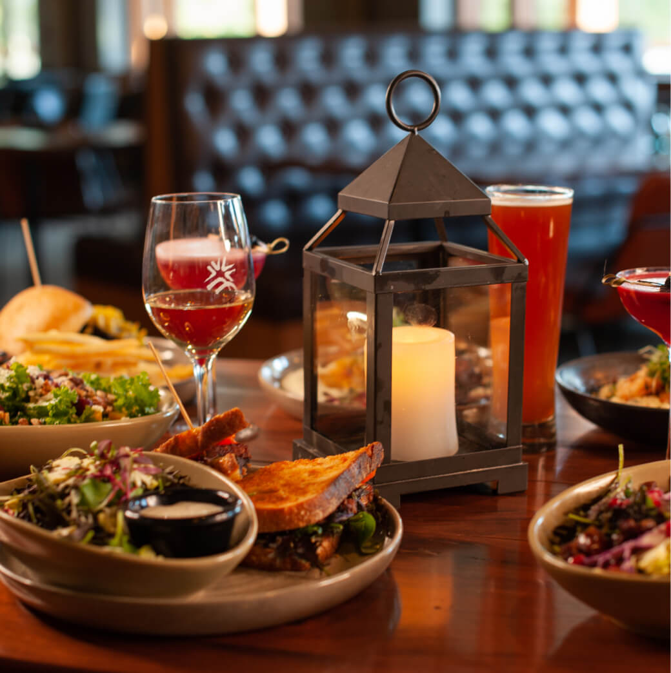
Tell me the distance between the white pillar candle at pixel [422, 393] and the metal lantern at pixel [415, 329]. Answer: 2.2 inches
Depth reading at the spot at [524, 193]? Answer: 49.2 inches
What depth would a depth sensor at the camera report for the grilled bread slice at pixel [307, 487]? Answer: 39.5 inches
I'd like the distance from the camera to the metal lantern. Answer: 44.2 inches
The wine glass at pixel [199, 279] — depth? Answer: 48.0 inches
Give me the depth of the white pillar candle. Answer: 44.4 inches
